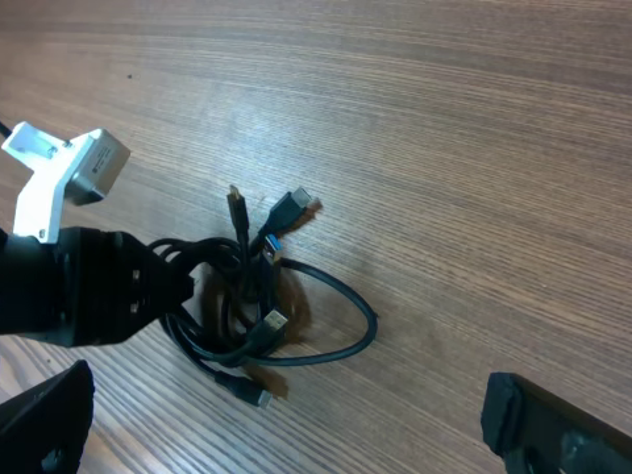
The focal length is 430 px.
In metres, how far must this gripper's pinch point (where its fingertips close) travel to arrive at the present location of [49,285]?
0.20

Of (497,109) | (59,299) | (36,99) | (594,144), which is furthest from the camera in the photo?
(36,99)

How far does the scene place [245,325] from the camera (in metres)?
0.34

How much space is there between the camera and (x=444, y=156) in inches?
12.19

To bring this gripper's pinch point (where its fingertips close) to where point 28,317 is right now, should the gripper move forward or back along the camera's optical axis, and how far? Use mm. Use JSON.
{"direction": "forward", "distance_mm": 127}

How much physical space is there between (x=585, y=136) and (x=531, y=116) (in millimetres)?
35

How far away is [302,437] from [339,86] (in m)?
0.27

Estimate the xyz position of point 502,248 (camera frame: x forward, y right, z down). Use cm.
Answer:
(28.2, 12.0, 0.7)

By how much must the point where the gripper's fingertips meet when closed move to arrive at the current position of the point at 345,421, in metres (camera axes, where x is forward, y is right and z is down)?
(0.198, 0.025, 0.092)

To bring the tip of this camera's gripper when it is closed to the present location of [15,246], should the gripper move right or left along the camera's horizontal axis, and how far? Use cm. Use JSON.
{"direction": "left", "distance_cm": 15.6}

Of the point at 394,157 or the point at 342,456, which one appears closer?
the point at 342,456

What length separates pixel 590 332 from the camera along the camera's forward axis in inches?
10.04

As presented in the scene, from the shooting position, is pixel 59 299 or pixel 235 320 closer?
pixel 59 299

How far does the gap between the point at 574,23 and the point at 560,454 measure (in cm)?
31.9

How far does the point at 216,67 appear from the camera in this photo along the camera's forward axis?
0.41 m

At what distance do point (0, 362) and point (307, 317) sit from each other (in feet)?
1.17

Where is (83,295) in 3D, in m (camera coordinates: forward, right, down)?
(0.232, -0.130, 0.033)

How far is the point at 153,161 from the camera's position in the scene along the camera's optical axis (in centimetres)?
41.4

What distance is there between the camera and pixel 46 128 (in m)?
0.49

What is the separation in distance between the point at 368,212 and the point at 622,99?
175 millimetres

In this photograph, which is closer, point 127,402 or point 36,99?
point 127,402

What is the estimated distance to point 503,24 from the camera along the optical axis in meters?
0.32

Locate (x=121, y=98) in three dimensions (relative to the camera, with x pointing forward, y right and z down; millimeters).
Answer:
(453, -212, -151)

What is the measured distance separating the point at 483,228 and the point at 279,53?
0.24 metres

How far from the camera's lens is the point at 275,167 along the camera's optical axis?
0.36 meters

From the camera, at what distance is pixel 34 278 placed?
0.726 feet

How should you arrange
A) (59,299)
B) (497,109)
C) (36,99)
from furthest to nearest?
(36,99) > (497,109) > (59,299)
